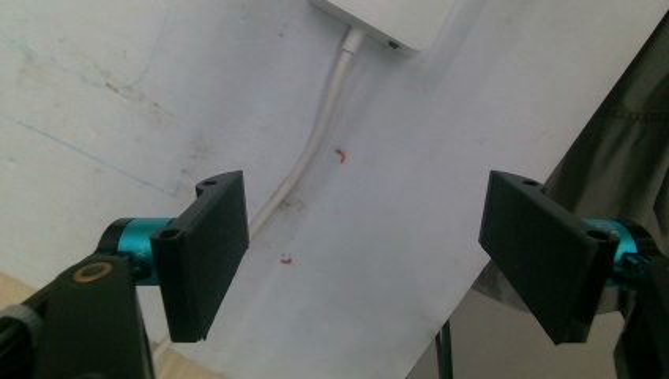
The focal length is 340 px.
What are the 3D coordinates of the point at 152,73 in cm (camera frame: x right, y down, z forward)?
(-13.0, -8.3, 24.3)

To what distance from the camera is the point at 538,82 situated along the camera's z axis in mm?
238

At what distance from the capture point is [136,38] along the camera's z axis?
0.237m

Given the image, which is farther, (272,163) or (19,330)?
(272,163)

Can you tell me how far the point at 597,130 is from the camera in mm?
314

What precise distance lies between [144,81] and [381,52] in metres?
0.170

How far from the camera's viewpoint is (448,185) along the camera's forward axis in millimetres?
258

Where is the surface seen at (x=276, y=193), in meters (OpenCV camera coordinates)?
(-0.044, 0.003, 0.261)

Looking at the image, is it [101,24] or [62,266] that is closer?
[101,24]

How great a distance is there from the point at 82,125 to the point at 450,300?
1.043 feet

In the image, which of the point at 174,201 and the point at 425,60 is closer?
the point at 425,60

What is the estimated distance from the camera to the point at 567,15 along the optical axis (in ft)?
0.747

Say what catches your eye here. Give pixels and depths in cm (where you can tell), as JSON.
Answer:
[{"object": "strip", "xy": [390, 19], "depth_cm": 20.4}, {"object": "cord", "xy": [316, 149]}]

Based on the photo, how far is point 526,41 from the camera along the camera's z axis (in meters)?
0.232

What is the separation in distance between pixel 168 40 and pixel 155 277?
0.704 ft

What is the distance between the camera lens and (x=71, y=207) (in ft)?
0.887

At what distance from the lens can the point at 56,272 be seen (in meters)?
0.286

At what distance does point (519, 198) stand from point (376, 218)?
17.5 cm
